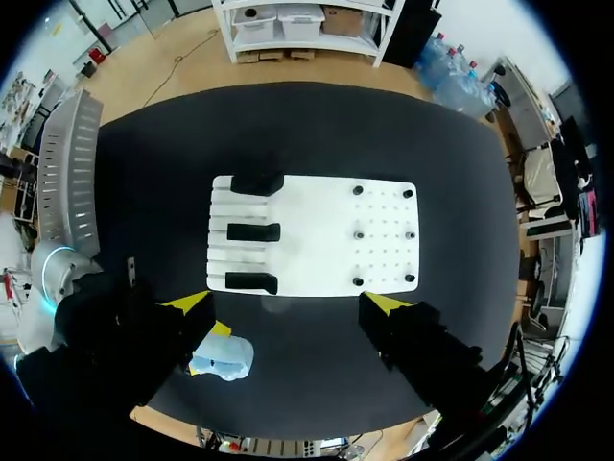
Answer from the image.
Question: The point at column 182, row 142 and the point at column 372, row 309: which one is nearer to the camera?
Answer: That would be the point at column 372, row 309.

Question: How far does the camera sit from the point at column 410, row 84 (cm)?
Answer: 114.2 cm, roughly.

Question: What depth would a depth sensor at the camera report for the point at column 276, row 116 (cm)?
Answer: Its depth is about 28.6 cm.

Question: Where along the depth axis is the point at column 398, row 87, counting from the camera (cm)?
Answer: Depth: 113.4 cm.

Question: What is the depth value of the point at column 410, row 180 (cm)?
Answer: 27.3 cm or so.

